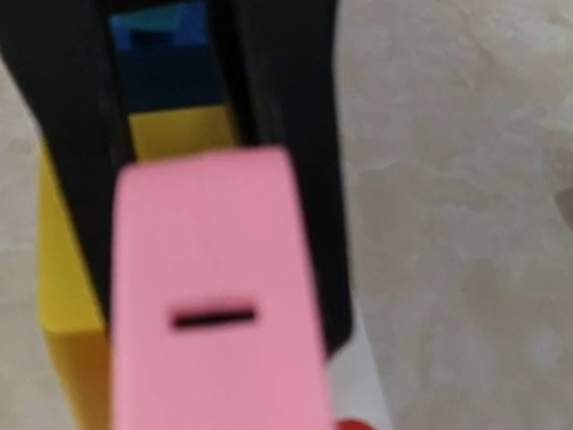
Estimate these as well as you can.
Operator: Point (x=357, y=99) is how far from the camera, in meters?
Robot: It's 0.331m away.
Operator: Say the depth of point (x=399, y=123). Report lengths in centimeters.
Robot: The depth is 32.4cm.
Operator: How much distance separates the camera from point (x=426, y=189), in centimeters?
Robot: Somewhere near 30.1cm.
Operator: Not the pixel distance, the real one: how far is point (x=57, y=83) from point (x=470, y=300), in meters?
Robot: About 0.209m apart.
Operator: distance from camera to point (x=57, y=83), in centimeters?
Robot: Its depth is about 8.4cm.
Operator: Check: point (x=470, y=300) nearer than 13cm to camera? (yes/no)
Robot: No.
